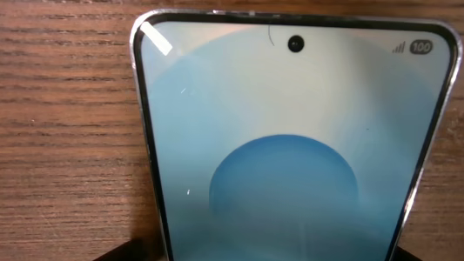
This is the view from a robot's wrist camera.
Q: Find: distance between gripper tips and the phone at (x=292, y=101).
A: From the fingertips, the distance to the phone at (x=292, y=101) comes to 56 mm.
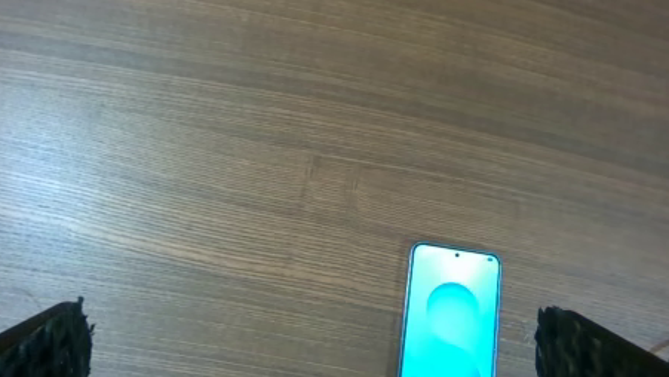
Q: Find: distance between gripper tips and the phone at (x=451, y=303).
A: From the fingertips, the distance to the phone at (x=451, y=303) comes to 285 mm.
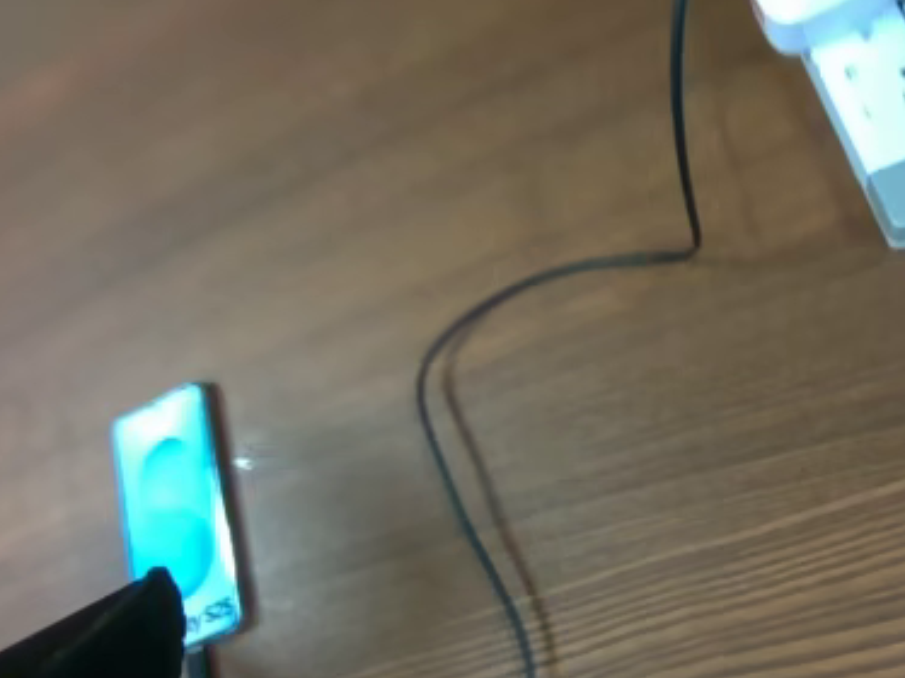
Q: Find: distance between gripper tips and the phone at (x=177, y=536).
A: From the fingertips, the distance to the phone at (x=177, y=536) comes to 408 mm.
